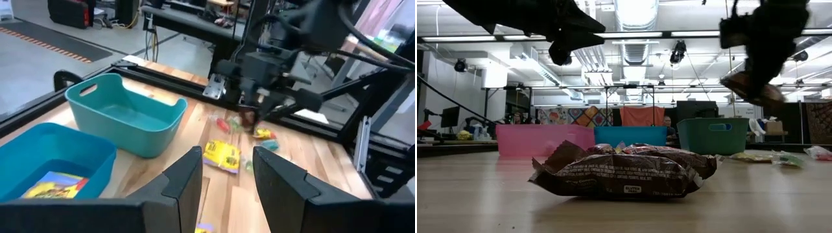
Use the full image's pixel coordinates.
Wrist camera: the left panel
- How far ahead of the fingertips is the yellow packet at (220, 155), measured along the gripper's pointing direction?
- 29.1 cm
